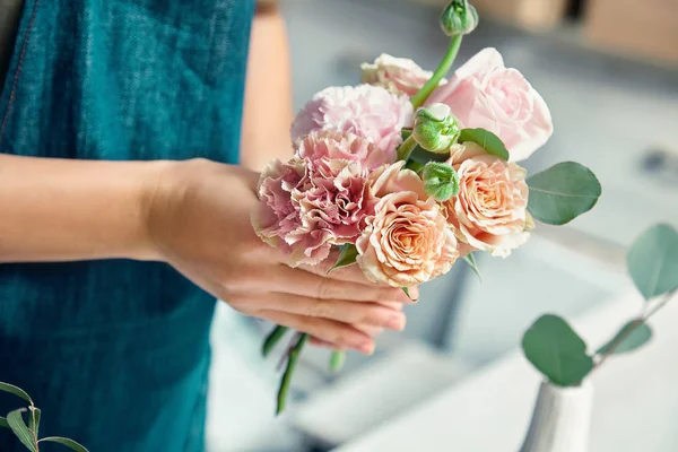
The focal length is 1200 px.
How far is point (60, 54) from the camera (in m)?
0.74
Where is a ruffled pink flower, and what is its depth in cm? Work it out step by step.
Position in the image: (497, 103)
Endpoints: (454, 72), (547, 139)
Size in the image = √((547 - 454)² + (139 - 72)²) = 115 px
Physical size ≈ 6.0 cm
Distance from the camera = focal length × physical size / size in the image = 1200 × 6.0 / 115 = 62.6 cm
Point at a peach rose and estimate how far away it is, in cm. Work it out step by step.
Position in the image: (405, 233)
Endpoints: (397, 163), (410, 286)
Size in the image = √((410 - 397)² + (286 - 163)²) = 124 px
Physical size ≈ 6.2 cm
Distance from the camera = focal length × physical size / size in the image = 1200 × 6.2 / 124 = 60.0 cm
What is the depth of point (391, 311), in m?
0.71
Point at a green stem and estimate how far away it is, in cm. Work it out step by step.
Position in the image: (289, 372)
Endpoints: (276, 414), (303, 333)
Size in the image = √((303 - 276)² + (414 - 333)²) = 85 px
Physical size ≈ 5.5 cm
Distance from the camera = focal length × physical size / size in the image = 1200 × 5.5 / 85 = 77.6 cm
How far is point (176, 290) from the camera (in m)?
0.82
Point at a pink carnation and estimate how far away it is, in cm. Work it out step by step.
Position in the image: (357, 114)
Endpoints: (298, 113), (411, 116)
Size in the image = √((411 - 298)² + (116 - 113)²) = 113 px
Physical size ≈ 6.1 cm
Distance from the camera = focal length × physical size / size in the image = 1200 × 6.1 / 113 = 64.8 cm
